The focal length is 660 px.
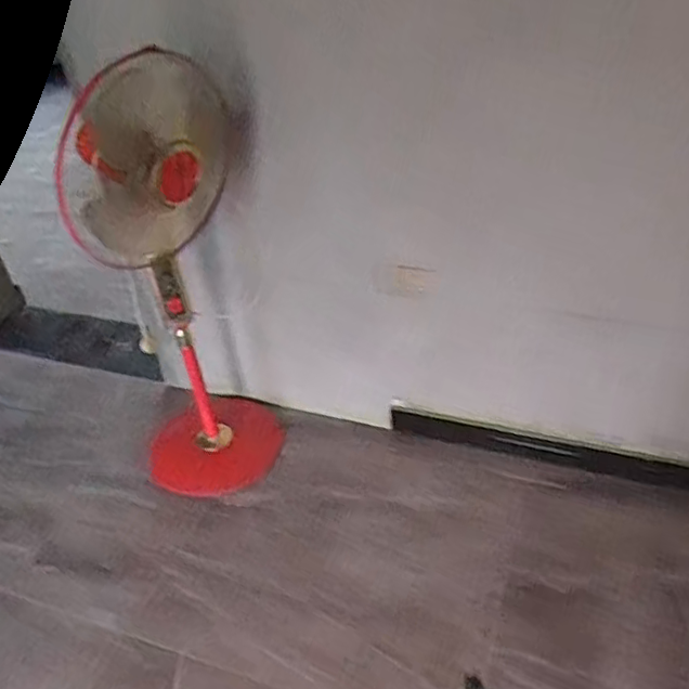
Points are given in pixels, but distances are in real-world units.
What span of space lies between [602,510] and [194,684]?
1152 millimetres

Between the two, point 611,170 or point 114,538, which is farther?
point 114,538

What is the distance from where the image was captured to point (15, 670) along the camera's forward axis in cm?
148.6

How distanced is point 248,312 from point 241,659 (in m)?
0.89

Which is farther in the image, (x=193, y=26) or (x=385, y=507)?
(x=385, y=507)

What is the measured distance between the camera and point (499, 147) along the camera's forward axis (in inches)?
47.54

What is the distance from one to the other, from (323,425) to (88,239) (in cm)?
103.0

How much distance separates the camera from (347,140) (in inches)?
54.54

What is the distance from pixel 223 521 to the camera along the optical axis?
177.3cm

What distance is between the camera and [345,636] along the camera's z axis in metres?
1.51

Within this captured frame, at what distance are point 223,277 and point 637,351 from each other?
110.0cm

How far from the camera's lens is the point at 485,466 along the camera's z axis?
75.24 inches

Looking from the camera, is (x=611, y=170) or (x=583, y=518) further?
(x=583, y=518)

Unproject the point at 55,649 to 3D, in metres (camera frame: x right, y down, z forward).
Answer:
(-0.657, 0.694, 1.502)

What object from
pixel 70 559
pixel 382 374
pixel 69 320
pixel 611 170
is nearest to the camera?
pixel 611 170

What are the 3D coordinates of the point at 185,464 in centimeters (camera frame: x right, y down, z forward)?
(-46.6, 35.2, 193.9)

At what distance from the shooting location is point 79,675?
1459 mm

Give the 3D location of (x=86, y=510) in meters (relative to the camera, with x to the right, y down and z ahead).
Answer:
(-0.714, 0.459, 1.822)

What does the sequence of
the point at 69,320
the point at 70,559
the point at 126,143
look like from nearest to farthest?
1. the point at 126,143
2. the point at 70,559
3. the point at 69,320

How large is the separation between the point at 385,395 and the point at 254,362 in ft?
1.39

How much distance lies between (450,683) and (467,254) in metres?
0.97

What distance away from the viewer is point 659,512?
180.0cm

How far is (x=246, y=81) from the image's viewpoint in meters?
1.36
